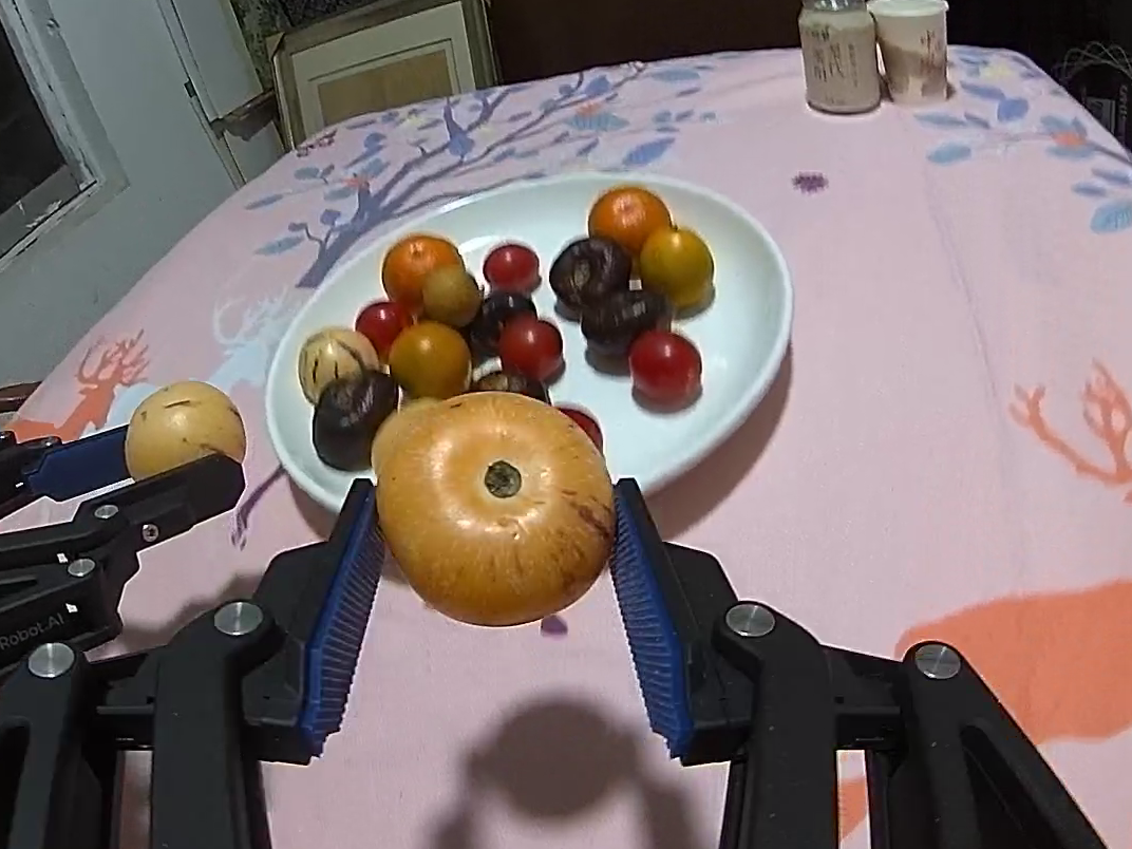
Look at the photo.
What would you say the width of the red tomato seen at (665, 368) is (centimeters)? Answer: Maybe 3.0 centimeters.
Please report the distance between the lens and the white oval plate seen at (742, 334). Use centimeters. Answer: It's 27.8 centimeters away.
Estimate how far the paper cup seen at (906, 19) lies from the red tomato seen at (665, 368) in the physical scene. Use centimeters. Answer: About 38.6 centimeters, straight-line.
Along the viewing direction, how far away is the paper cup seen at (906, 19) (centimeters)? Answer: The depth is 39.2 centimeters.
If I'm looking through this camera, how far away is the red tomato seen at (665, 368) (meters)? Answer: About 0.256 meters.
